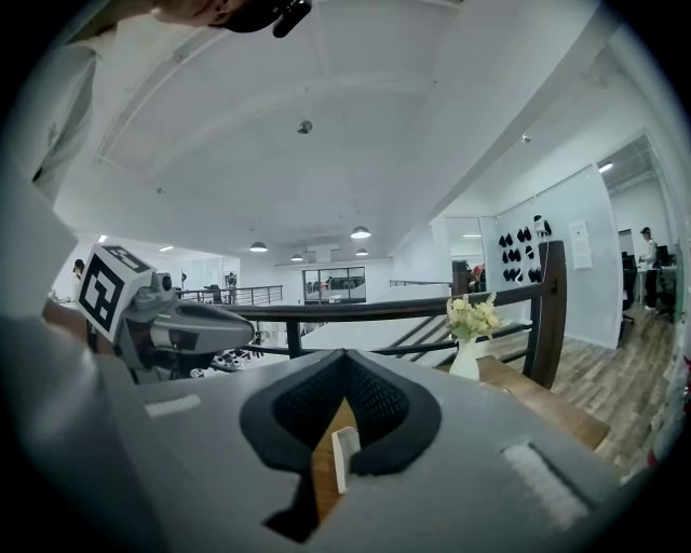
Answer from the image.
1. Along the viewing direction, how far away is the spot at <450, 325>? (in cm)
It's about 46.0 centimetres away.
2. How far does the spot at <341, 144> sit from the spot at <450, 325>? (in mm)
About 3191 millimetres.
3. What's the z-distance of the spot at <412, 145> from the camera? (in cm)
The depth is 231.4 centimetres.
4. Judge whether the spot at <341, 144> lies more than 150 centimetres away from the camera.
yes
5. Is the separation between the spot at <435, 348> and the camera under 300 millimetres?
no
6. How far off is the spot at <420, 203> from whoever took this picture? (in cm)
It's 270.2 centimetres away.
